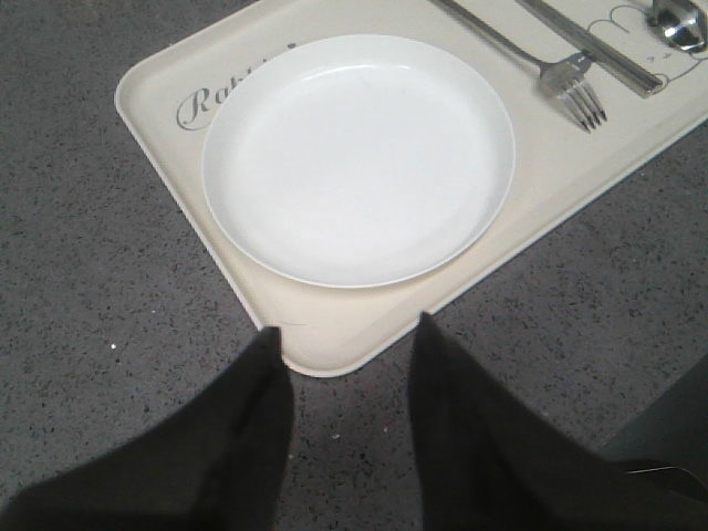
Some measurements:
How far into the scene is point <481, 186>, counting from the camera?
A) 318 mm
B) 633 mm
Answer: A) 318 mm
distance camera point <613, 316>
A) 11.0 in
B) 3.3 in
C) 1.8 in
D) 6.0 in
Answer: A) 11.0 in
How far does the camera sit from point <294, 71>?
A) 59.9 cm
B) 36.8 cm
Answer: B) 36.8 cm
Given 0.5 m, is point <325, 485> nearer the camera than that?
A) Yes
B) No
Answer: A) Yes
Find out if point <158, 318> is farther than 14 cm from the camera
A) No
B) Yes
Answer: B) Yes
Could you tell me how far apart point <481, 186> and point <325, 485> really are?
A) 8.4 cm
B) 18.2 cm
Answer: B) 18.2 cm
